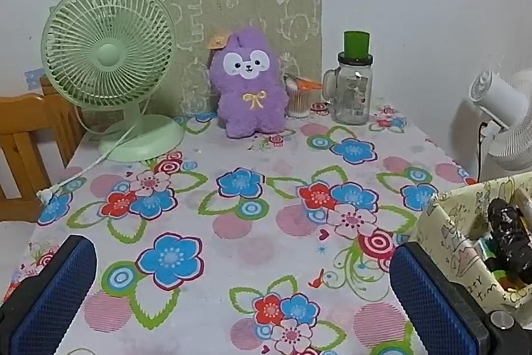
Where along the depth axis is the purple plush toy, counting from the camera? In m, please. Round it. Number only. 0.68
More than 0.08 m wide: is that true of the purple plush toy? Answer yes or no. yes
What is the direct line distance between the purple plush toy seen at column 249, row 92 and the green desk fan seen at column 113, row 69? In m, please. Round it. Number only. 0.27
Which one's nearer, the patterned board or the bench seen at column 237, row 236? bench
